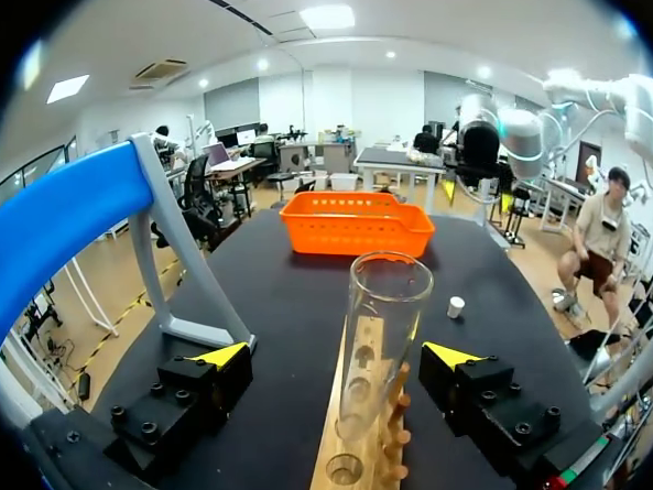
(1) please estimate depth for point column 243, row 126
A. 502.1cm
B. 828.1cm
Solution: A. 502.1cm
(2) Are the camera and point column 407, row 250 separated by more than 20cm?
A. No
B. Yes
Solution: B. Yes
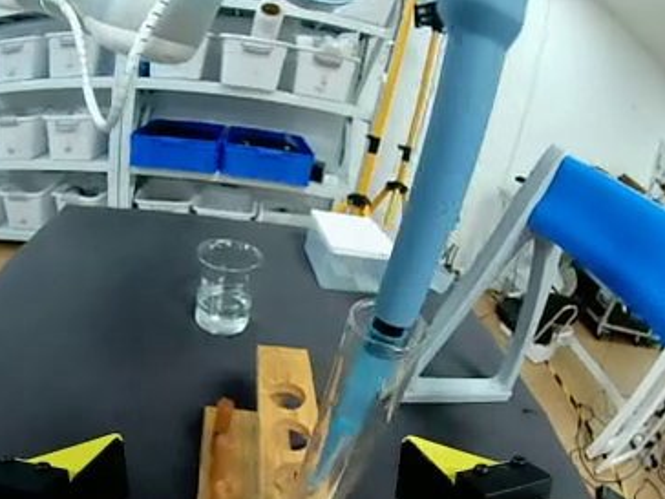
(3) please estimate depth for the white box near column 355, row 254
A. 35.7cm
B. 25.2cm
C. 50.6cm
D. 17.8cm
Solution: C. 50.6cm
(4) Are the camera and point column 360, row 134 separated by more than 100cm?
A. Yes
B. No
Solution: A. Yes
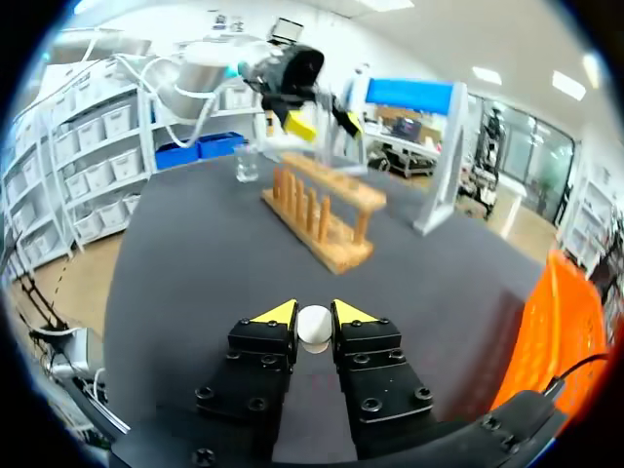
(5) please estimate depth for the rack near column 322, row 209
A. 34.0cm
B. 47.6cm
C. 24.3cm
D. 66.7cm
Solution: C. 24.3cm
(6) Are the camera and point column 409, row 159 separated by more than 140cm?
A. Yes
B. No
Solution: A. Yes
